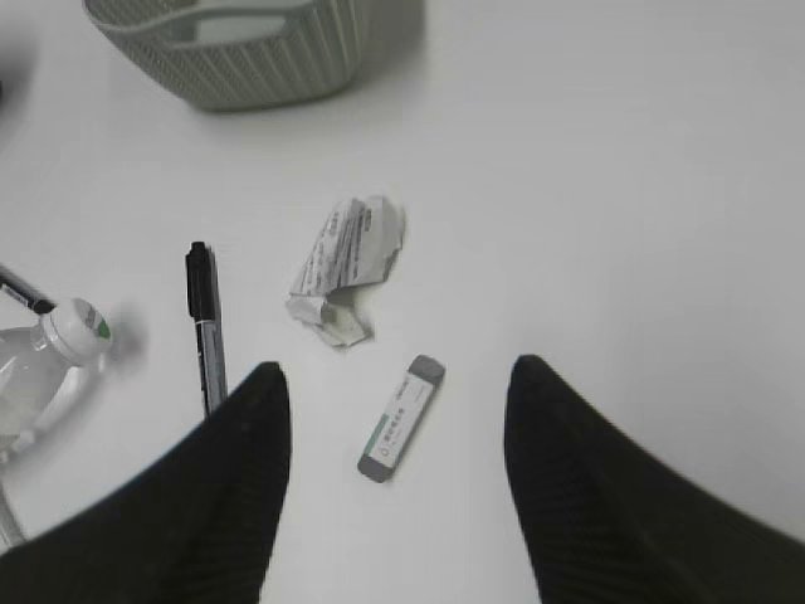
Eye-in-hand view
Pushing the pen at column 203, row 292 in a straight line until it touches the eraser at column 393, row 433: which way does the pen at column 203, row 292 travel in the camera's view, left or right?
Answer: right
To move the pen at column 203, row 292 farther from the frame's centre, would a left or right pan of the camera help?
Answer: right
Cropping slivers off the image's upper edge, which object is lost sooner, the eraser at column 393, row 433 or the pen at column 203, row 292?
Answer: the pen
